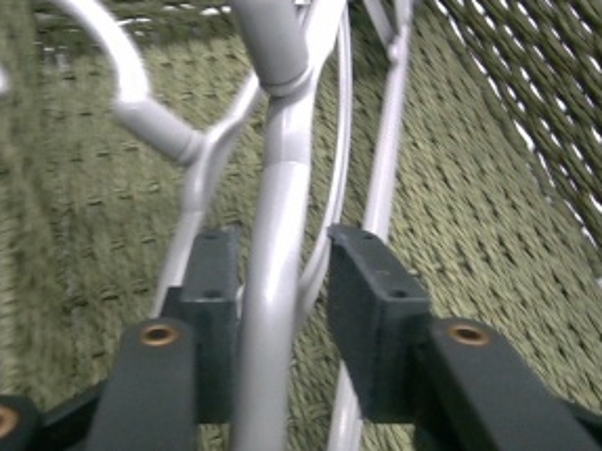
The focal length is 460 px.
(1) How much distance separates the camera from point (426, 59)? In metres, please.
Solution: 0.288 metres.
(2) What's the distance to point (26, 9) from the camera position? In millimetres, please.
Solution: 211 millimetres.
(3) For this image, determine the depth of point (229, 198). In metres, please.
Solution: 0.220 metres.
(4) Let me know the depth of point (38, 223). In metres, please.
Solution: 0.156 metres.
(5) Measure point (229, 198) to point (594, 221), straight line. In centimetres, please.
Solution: 17.7 centimetres.
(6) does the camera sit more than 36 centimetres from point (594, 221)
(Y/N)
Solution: N.
